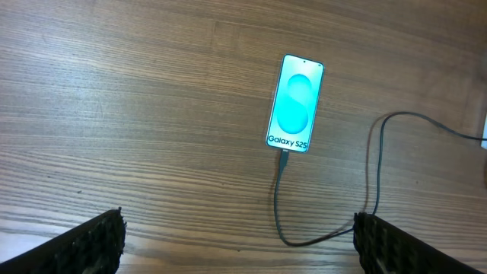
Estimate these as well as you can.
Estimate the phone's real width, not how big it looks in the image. about 6.9 cm
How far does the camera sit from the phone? about 39.0 cm
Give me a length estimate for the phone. about 14.3 cm
